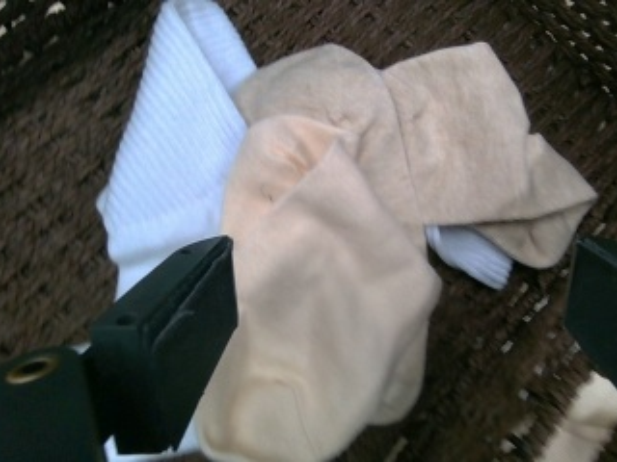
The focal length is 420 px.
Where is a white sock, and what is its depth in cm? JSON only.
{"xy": [467, 251], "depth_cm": 19.8}
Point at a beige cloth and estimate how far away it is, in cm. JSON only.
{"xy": [390, 151], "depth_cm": 18.2}
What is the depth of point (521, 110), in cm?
19.3
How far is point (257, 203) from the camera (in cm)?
16.2
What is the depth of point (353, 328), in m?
0.16
